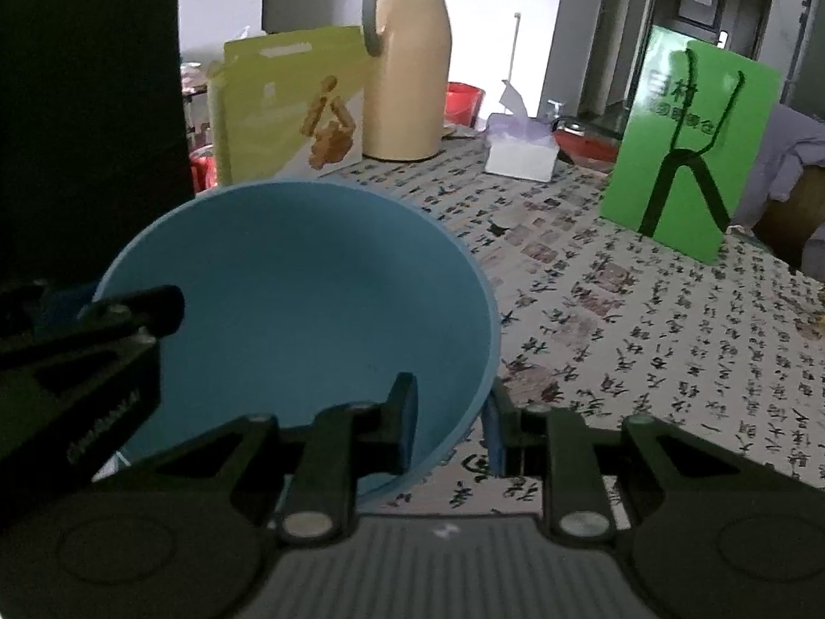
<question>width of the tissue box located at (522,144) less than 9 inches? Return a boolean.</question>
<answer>True</answer>
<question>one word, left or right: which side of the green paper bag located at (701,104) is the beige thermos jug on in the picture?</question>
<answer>left</answer>
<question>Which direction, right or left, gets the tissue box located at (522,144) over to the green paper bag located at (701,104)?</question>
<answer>right</answer>
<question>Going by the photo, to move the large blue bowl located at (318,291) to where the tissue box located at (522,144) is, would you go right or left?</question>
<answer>right</answer>
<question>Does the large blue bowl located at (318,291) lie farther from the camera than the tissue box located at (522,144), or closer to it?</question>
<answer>closer</answer>
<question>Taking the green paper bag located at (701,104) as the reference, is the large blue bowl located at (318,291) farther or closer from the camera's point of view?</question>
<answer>closer</answer>
